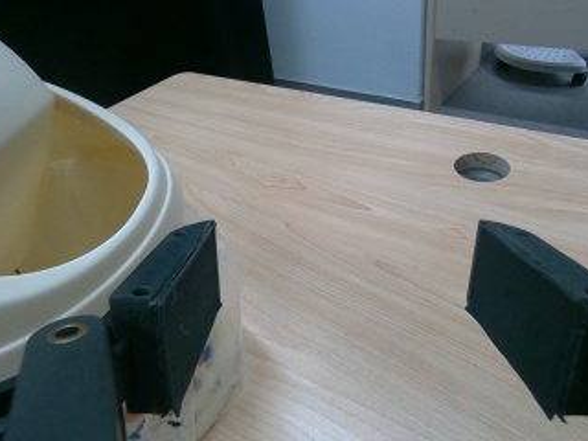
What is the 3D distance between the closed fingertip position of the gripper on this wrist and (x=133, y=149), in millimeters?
120

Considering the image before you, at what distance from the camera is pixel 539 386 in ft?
0.242

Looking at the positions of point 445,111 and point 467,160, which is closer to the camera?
point 467,160

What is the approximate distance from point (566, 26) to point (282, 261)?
1.311 m

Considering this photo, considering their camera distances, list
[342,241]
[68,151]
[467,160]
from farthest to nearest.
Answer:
[467,160] > [342,241] > [68,151]

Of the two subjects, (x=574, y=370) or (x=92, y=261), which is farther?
(x=92, y=261)

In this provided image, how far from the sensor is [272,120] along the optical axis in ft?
1.674

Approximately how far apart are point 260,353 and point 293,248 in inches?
3.75

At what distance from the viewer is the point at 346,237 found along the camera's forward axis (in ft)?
1.073

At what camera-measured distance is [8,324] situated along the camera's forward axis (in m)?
0.124

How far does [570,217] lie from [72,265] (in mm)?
332

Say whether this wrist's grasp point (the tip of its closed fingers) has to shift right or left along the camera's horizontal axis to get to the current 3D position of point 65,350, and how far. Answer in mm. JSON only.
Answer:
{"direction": "left", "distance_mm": 48}

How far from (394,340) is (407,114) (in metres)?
0.302

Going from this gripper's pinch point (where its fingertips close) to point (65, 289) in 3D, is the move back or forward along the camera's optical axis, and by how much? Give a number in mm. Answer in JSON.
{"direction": "forward", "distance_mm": 20}

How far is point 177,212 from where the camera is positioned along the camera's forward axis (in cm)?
17.5

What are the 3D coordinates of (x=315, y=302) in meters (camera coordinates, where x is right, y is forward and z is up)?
(0.015, 0.284, -0.058)

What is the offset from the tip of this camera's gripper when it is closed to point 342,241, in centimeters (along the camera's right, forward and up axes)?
(2.7, 21.2, -1.1)

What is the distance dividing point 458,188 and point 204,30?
1.530 metres

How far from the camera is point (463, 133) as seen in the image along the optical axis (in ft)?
1.359

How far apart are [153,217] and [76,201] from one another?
0.299 feet

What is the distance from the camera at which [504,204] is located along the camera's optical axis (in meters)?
0.322

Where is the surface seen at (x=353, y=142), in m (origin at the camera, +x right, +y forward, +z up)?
(0.066, 0.437, 0.086)

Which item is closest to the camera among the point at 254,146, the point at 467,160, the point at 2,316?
the point at 2,316

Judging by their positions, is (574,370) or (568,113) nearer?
(574,370)

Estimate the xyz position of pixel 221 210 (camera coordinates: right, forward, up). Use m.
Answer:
(-0.069, 0.384, 0.010)

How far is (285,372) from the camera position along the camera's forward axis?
247mm

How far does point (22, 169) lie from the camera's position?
155 mm
